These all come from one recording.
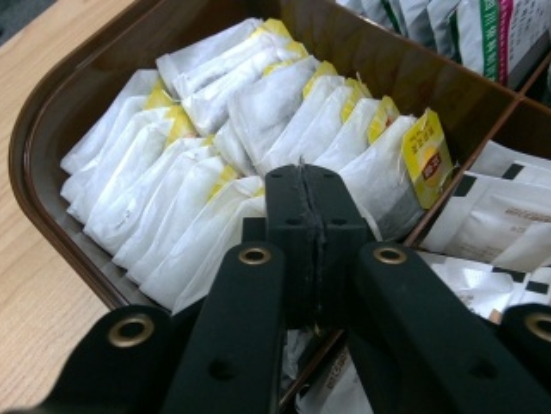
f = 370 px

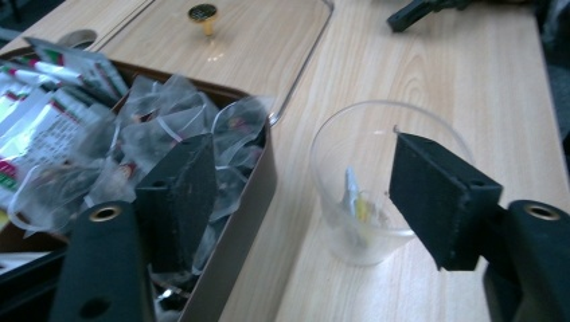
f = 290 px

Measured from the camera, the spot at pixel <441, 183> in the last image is 0.08 meters away.
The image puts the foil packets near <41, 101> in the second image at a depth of 0.20 meters.
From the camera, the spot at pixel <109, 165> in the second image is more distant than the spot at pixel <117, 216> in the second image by 0.10 meters.
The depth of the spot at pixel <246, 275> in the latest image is 0.19 meters.
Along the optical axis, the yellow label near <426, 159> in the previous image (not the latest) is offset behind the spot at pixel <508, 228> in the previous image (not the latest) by 0.03 meters.
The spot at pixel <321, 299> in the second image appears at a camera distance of 0.18 meters.
